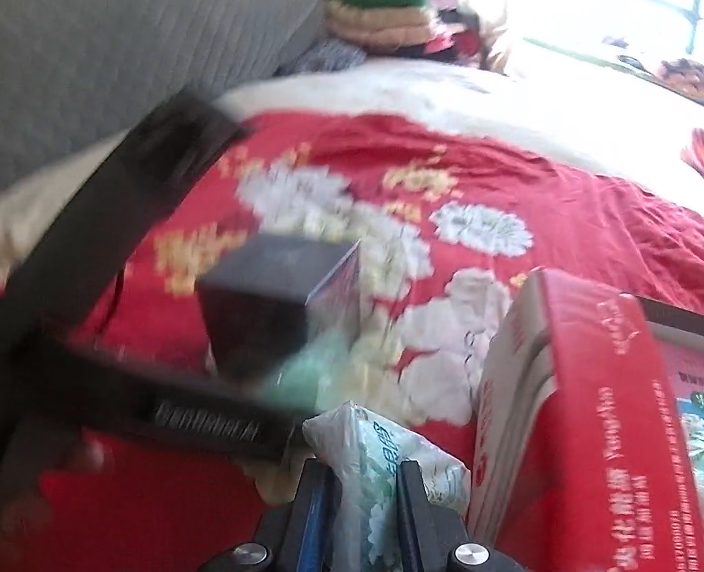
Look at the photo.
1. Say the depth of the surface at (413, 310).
11.1 in.
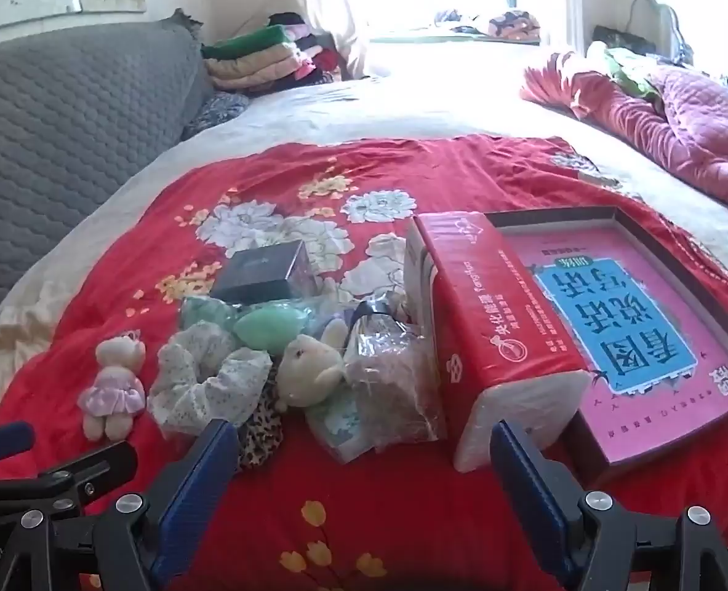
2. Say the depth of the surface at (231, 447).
4.3 in.
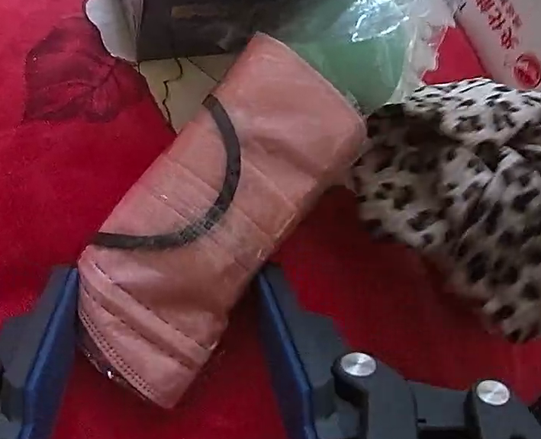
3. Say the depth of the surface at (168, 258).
4.2 in.
